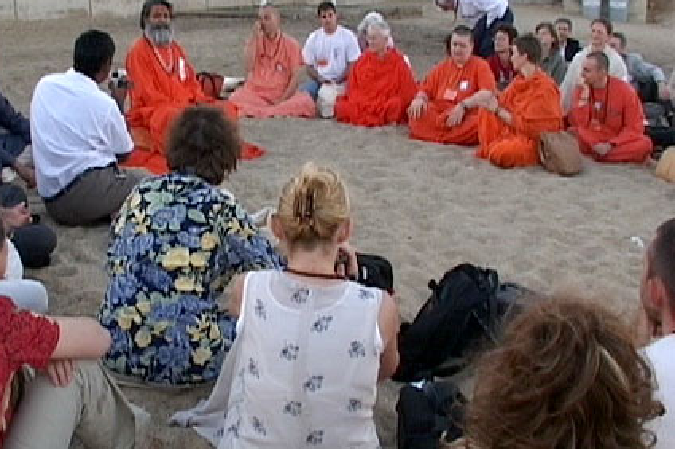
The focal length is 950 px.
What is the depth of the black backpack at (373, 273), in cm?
389.8
